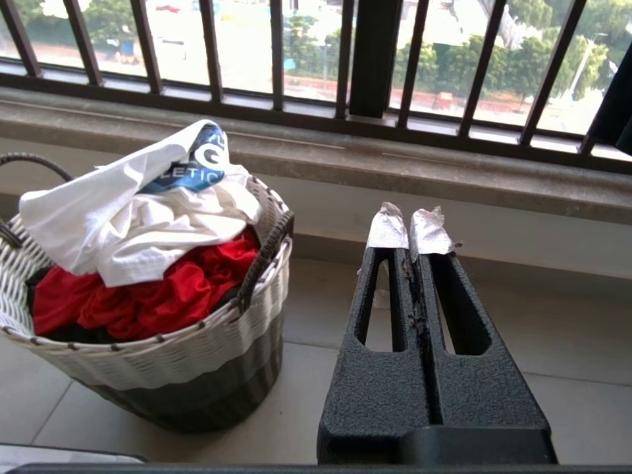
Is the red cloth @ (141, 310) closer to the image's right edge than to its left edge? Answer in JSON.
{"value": "no"}
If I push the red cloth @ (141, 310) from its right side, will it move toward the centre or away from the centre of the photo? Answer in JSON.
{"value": "away from the centre"}
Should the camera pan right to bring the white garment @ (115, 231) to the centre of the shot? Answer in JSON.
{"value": "no"}
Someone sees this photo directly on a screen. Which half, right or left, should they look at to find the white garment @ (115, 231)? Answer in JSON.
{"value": "left"}
